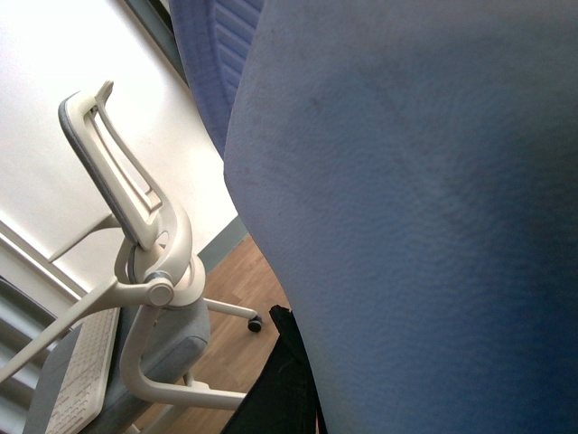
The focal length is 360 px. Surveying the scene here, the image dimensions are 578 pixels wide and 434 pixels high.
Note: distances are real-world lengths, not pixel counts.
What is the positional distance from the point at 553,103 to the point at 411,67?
26 millimetres

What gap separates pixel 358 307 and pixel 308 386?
1.9 centimetres

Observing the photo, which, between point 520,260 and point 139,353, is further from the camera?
point 139,353

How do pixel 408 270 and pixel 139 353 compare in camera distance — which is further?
pixel 139 353

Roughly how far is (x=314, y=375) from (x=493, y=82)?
2.60 inches

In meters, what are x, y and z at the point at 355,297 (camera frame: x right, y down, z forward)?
(0.013, 0.015, 0.070)

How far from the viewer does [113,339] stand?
69.3 cm

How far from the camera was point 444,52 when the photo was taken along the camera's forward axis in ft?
0.23

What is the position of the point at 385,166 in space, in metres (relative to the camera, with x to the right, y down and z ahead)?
(0.019, -0.011, 0.072)

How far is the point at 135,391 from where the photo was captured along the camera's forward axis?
615mm

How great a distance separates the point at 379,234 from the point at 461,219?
0.049 feet

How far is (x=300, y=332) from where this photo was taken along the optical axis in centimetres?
7.9

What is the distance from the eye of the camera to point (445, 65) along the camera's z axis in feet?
0.22

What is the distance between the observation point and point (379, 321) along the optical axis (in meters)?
0.07

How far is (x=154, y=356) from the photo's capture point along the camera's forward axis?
25.70 inches

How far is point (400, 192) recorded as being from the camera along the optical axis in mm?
70

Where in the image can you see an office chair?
(136, 272)
